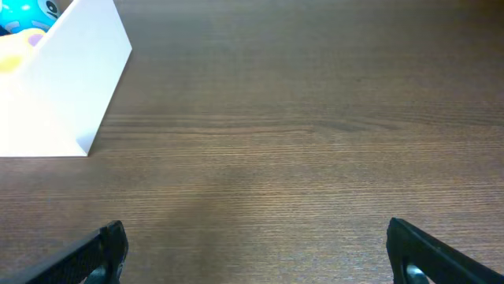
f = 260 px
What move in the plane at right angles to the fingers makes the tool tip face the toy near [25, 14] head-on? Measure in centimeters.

left by 24.6 centimetres, up by 8.2 centimetres

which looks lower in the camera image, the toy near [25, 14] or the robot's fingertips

the robot's fingertips

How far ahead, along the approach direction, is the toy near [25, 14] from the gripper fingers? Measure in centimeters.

23.5 centimetres

